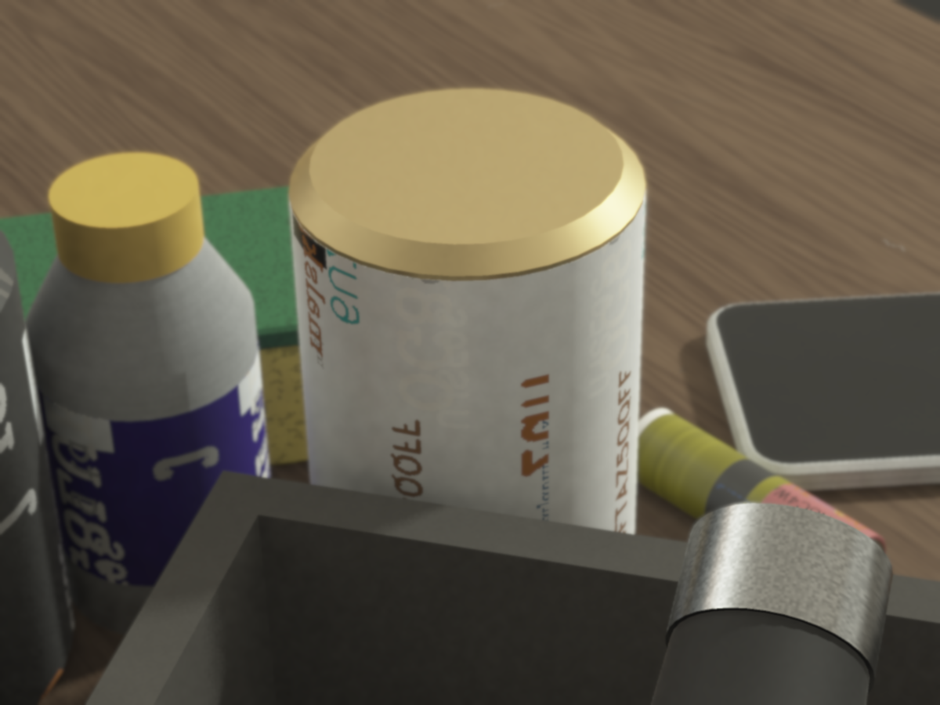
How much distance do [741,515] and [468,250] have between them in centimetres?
8.7

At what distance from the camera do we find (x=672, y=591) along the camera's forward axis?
367 mm

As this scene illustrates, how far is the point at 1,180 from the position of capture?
2.079ft

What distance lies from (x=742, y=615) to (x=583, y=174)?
119mm

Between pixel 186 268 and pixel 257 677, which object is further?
pixel 186 268

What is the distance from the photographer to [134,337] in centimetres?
42.6

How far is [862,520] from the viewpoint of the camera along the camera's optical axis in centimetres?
49.5

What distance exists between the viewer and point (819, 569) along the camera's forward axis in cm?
29.4

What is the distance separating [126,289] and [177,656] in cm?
9.9

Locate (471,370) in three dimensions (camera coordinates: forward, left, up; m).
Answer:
(0.378, 0.000, -0.003)

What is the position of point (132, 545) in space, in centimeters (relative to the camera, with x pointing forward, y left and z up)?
(45.1, 7.2, -4.1)

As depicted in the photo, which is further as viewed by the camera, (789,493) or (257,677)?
(789,493)

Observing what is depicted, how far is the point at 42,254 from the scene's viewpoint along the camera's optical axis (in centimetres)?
52.1

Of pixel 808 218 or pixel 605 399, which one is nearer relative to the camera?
pixel 605 399

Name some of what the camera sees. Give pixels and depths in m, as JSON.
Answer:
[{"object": "can", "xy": [473, 305], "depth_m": 0.370}]

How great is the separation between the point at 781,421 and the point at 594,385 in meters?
0.134

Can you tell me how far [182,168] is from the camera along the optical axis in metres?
0.436

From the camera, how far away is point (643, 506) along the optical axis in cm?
50.1
